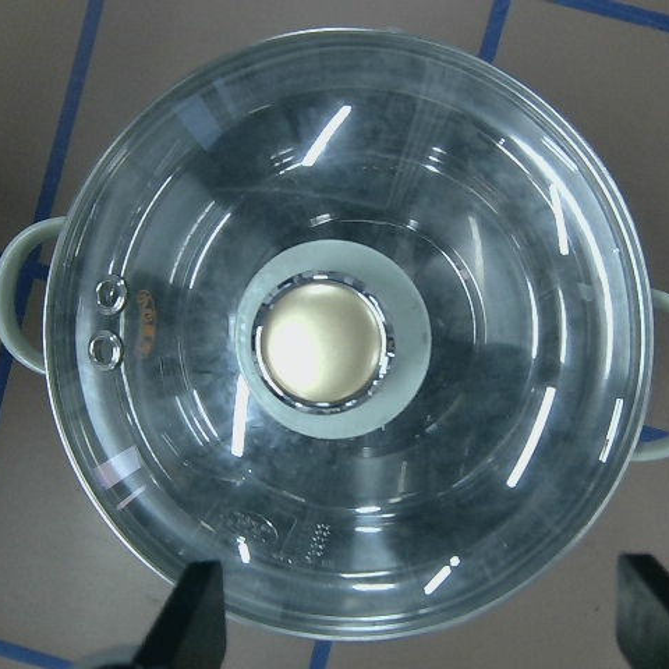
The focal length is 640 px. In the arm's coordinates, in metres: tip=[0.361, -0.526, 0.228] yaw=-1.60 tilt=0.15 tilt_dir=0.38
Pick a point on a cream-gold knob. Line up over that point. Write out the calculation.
Cream-gold knob: at (322, 337)
Going straight down, the gripper lands at: (411, 447)
Error right in the picture ≈ -0.028 m
Error up in the picture ≈ 0.060 m
Picture right, in the arm's axes = (cos(yaw), sin(yaw)) = (cos(-1.60), sin(-1.60)) = (-0.029, -1.000)
Picture up, in the arm's axes = (-sin(yaw), cos(yaw)) = (1.000, -0.029)
Move = error right × picture right + error up × picture up = -0.028 × (-0.029, -1.000) + 0.060 × (1.000, -0.029) = (0.061, 0.026) m
New position = tip + move = (0.361, -0.526) + (0.061, 0.026) = (0.422, -0.500) m
Distance to move = √(0.061² + 0.026²) = 0.066 m
Lined up before the move (within 0.02 m)? 0.066 ≥ 0.02, so no
